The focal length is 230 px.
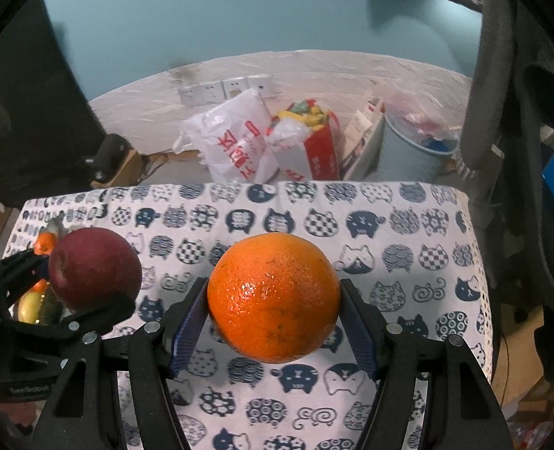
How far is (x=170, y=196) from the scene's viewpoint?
0.307 m

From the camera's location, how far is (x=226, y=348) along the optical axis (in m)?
0.219

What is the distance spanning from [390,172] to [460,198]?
0.405 metres

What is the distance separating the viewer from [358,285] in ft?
0.773

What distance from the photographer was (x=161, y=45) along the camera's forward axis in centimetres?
49.9

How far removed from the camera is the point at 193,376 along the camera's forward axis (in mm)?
201

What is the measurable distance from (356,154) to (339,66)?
0.280m

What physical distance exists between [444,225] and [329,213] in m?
0.156

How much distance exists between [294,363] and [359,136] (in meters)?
0.630

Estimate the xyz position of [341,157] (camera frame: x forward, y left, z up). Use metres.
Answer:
(0.702, -0.209, 0.218)

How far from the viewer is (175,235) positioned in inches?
11.34

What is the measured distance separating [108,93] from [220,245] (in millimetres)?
916

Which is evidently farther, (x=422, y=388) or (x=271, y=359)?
(x=422, y=388)

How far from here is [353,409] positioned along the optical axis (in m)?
0.166

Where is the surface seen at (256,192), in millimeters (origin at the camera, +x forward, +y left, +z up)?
(290, 26, 42)

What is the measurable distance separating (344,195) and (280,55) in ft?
1.755

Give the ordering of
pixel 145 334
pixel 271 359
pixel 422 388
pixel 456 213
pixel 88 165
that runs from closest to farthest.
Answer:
pixel 145 334 < pixel 271 359 < pixel 422 388 < pixel 456 213 < pixel 88 165

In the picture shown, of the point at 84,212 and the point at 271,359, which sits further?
the point at 84,212

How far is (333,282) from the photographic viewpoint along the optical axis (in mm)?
99

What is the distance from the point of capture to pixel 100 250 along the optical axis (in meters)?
0.111

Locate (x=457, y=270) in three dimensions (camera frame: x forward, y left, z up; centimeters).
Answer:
(20.5, -21.5, -5.4)

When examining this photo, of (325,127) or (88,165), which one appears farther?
(88,165)

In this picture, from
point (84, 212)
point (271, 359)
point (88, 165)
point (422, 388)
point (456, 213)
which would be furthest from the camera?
point (88, 165)
